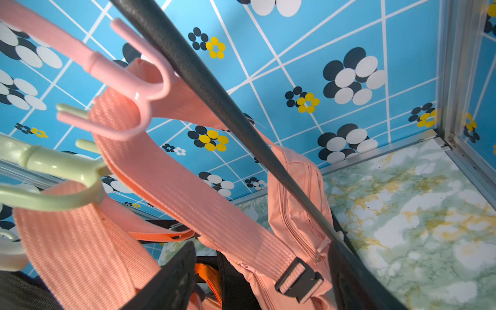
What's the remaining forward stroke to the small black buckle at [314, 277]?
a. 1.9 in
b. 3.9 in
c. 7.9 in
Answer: a
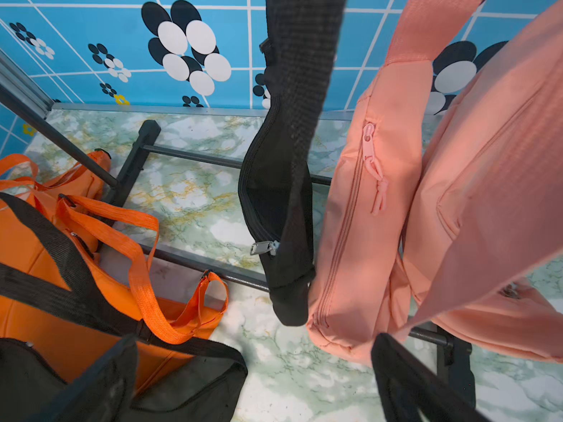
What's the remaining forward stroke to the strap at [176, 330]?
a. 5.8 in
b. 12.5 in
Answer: a
